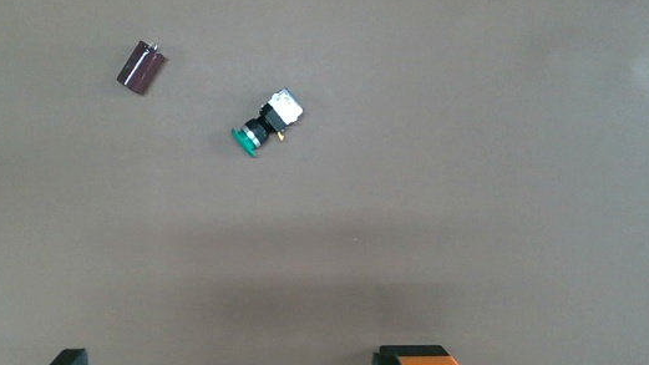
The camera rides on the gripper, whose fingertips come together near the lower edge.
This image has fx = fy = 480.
To point right at the dark maroon cylinder @ <145, 61>, I need to shift 4.6 inches left and 6.1 inches up.
